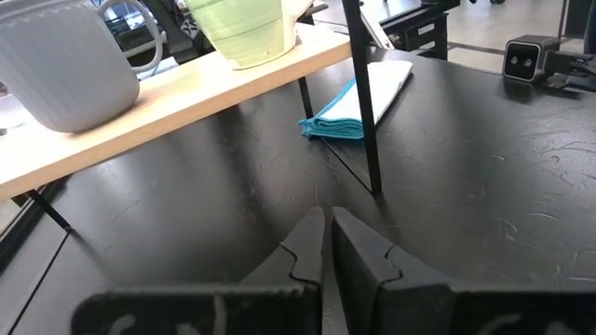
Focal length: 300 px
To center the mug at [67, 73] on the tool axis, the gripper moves 18cm left and 5cm up.
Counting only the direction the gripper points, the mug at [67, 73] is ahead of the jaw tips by 13cm.
